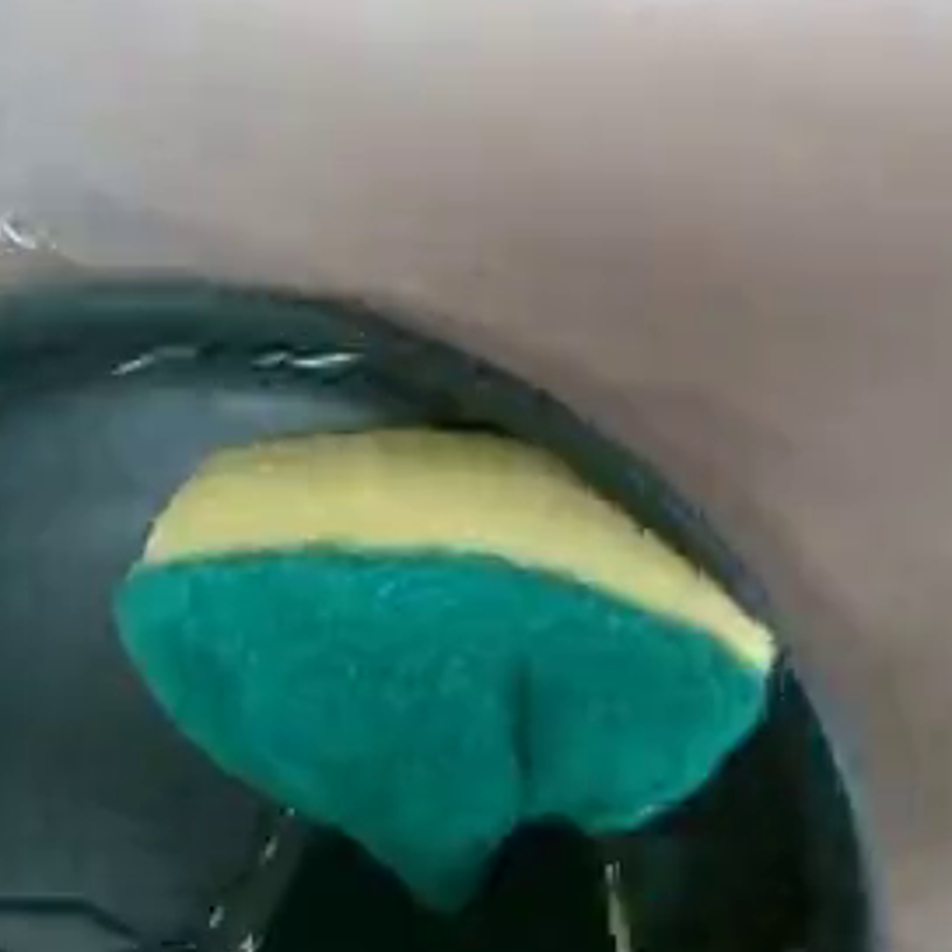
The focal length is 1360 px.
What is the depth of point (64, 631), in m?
0.182
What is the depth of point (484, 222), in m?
0.161
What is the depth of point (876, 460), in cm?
16.5
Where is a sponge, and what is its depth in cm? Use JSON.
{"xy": [411, 635], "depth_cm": 13.6}
